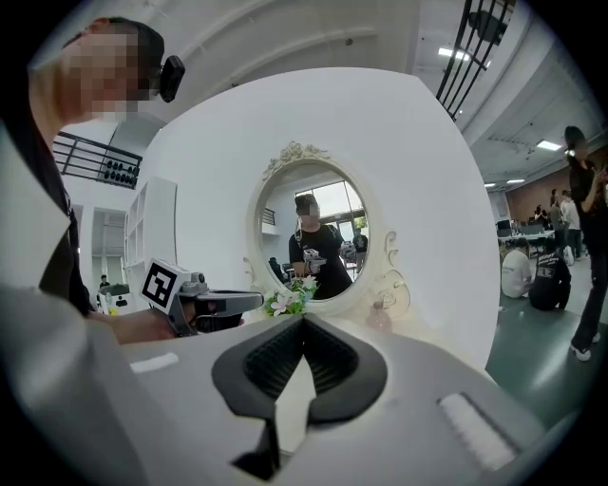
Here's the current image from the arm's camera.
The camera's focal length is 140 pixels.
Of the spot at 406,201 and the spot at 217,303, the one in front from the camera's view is the spot at 217,303.
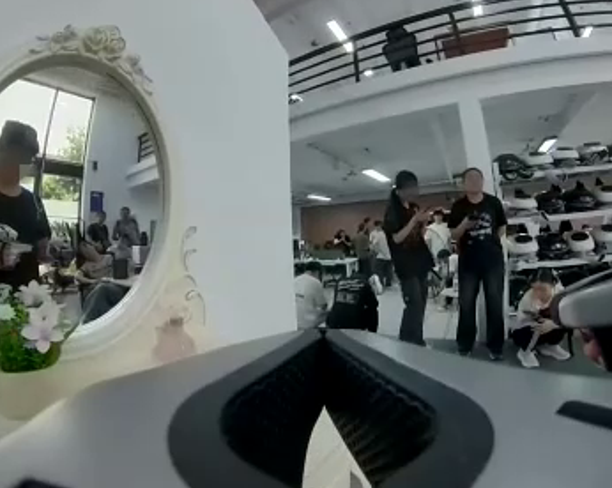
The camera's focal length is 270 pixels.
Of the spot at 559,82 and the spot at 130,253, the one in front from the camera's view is the spot at 130,253.
